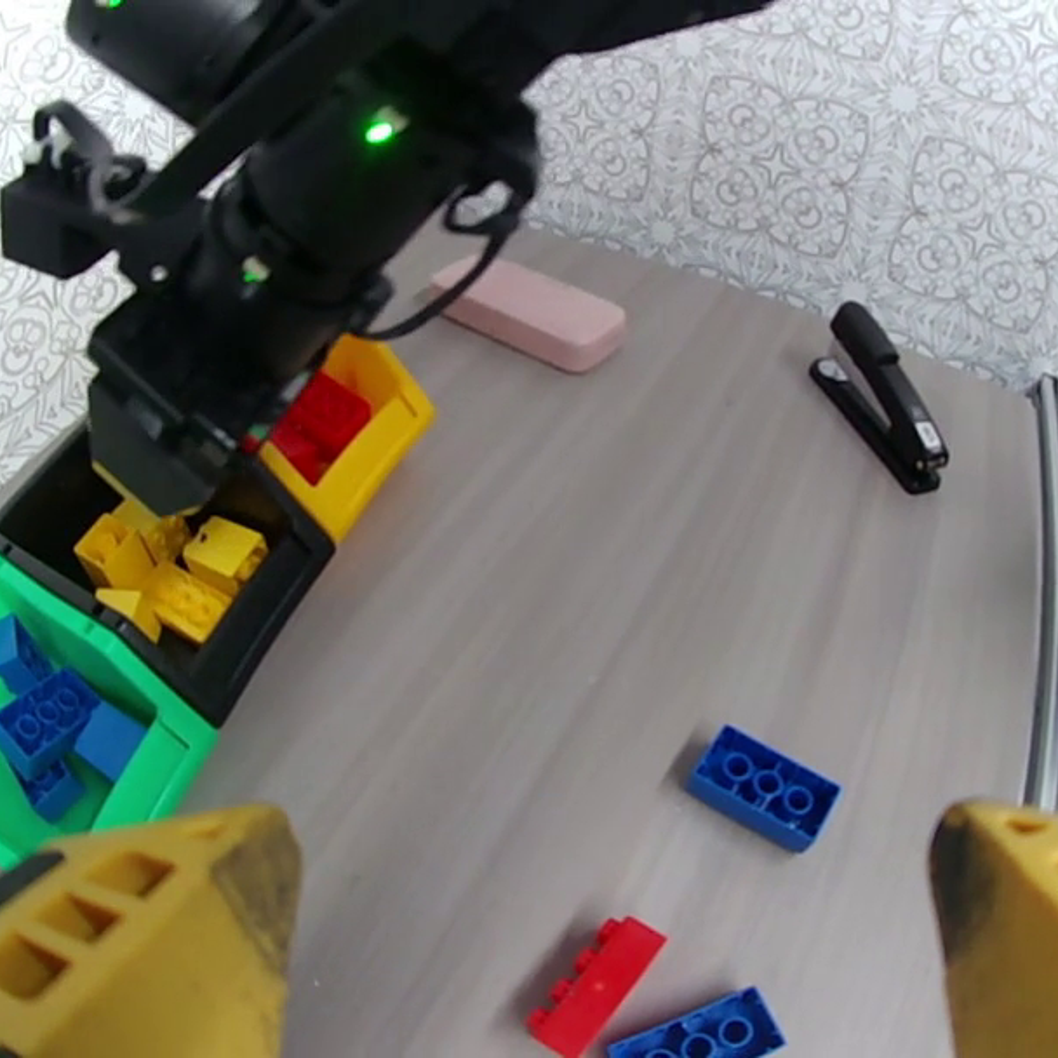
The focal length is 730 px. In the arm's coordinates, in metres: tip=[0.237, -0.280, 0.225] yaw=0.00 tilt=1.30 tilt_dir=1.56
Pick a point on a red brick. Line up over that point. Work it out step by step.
Red brick: pixel (595, 984)
Going straight down, the gripper lands at: (570, 1010)
Offset right in the picture ≈ 0.009 m
Offset up in the picture ≈ 0.011 m
Picture right, in the arm's axes = (cos(yaw), sin(yaw)) = (cos(0.00), sin(0.00)) = (1.000, 0.000)
Picture up, in the arm's axes = (-sin(yaw), cos(yaw)) = (0.000, 1.000)
Move = offset right * picture right + offset up * picture up = 0.009 * (1.000, 0.000) + 0.011 * (0.000, 1.000) = (0.009, 0.011) m
New position = tip + move = (0.237, -0.280) + (0.009, 0.011) = (0.246, -0.269) m
Length of the move = sqrt(0.009^2 + 0.011^2) = 0.014 m
Lined up to begin with (within 0.02 m)? 0.014 < 0.02, so yes
